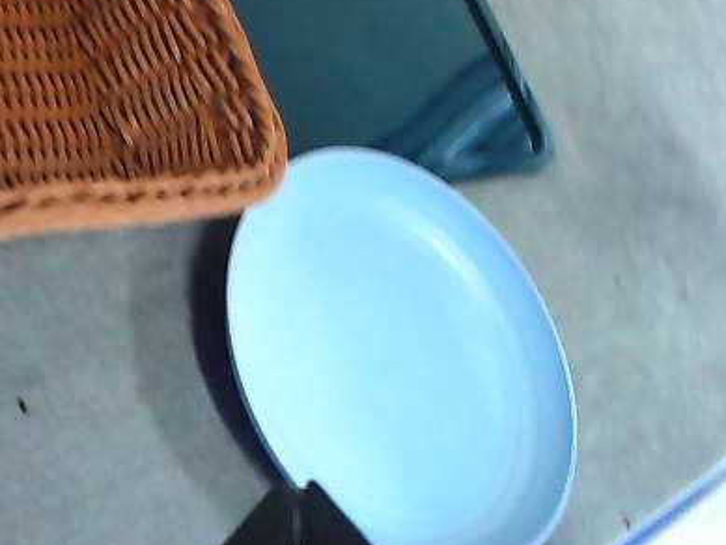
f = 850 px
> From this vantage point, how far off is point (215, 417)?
Close to 32.7 centimeters.
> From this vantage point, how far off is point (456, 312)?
Close to 44.6 centimeters.
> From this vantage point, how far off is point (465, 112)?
Close to 53.1 centimeters.
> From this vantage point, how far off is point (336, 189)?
Close to 41.4 centimeters.
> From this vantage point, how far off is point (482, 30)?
Close to 58.7 centimeters.
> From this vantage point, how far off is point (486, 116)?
Close to 54.4 centimeters.
